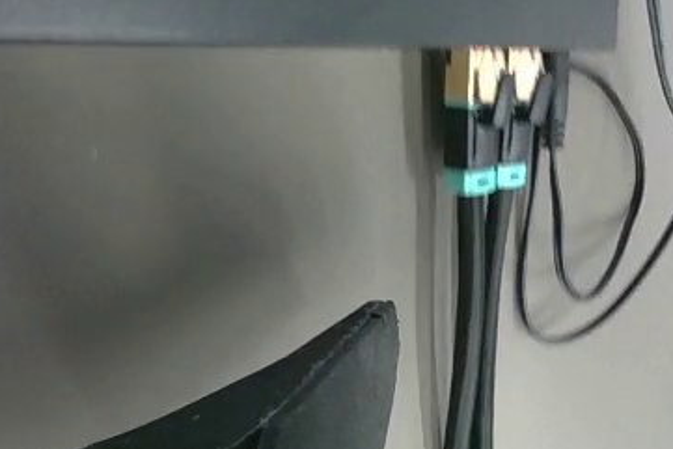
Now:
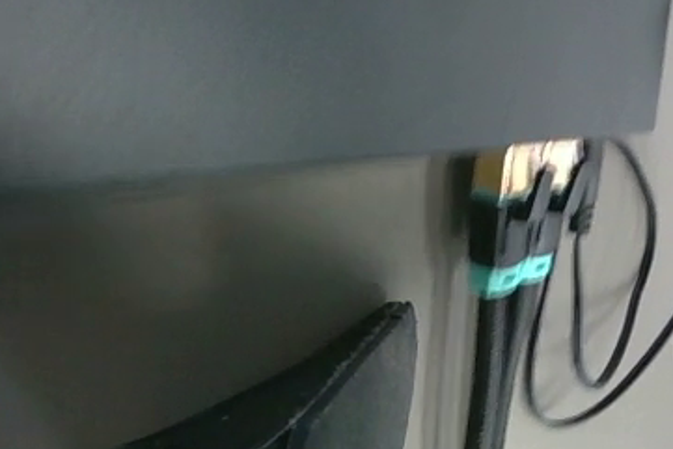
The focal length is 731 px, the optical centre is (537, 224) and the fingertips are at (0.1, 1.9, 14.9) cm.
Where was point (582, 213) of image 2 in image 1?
[553, 128]
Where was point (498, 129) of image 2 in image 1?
[450, 27]
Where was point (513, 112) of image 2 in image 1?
[464, 13]
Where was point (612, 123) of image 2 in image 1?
[571, 39]
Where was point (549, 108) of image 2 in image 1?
[500, 14]
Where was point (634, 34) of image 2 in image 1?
out of view
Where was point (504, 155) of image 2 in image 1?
[468, 64]
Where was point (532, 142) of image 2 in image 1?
[488, 47]
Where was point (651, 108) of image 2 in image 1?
[611, 31]
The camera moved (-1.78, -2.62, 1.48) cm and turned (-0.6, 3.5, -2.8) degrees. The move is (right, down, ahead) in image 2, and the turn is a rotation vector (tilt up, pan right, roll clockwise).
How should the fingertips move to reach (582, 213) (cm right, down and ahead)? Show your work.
Same point in image 1: (553, 128)
Lens distortion: small
Corrected for the turn = (553, 128) rotated by (0.6, -3.5, 2.8) degrees = (513, 120)
Parallax in y = 120 - 213 = -93 px
Pixels from centre = 120 - 224 = -104 px
Depth = (focal length * move down - pixels from centre * move ahead) / parallax = (731 * (-2.62) - (-104) * 1.48) / (-93) = (-1915.22 - (-153.92)) / (-93) = -1761.3 / (-93) = 18.9 cm
Right of the camera = (x - centre x) * depth / focal length = (582 - 537) * 18.9 / 731 = 1.2 cm
Down from the camera = (y - centre y) * depth / focal length = (213 - 224) * 18.9 / 731 = -0.3 cm
From the fingertips = (right, down, depth) - fingertips = (1.2, -0.3, 18.9) - (0.1, 1.9, 14.9) = (1.1, -2.2, 4.0) cm
Between the fingers? no
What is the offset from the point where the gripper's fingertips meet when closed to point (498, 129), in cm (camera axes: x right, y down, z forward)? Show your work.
Same point in image 1: (450, 27)
Lens distortion: small
Corrected for the turn = (450, 27) rotated by (0.6, -3.5, 2.8) degrees = (414, 12)
Parallax in y = 12 - 129 = -117 px
Pixels from centre = 12 - 224 = -212 px
Depth = (focal length * move down - pixels from centre * move ahead) / parallax = (731 * (-2.62) - (-212) * 1.48) / (-117) = (-1915.22 - (-313.76)) / (-117) = -1601.46 / (-117) = 13.7 cm
Right of the camera = (x - centre x) * depth / focal length = (498 - 537) * 13.7 / 731 = -0.7 cm
Down from the camera = (y - centre y) * depth / focal length = (129 - 224) * 13.7 / 731 = -1.8 cm
From the fingertips = (right, down, depth) - fingertips = (-0.7, -1.8, 13.7) - (0.1, 1.9, 14.9) = (-0.8, -3.7, -1.2) cm
Between the fingers? no
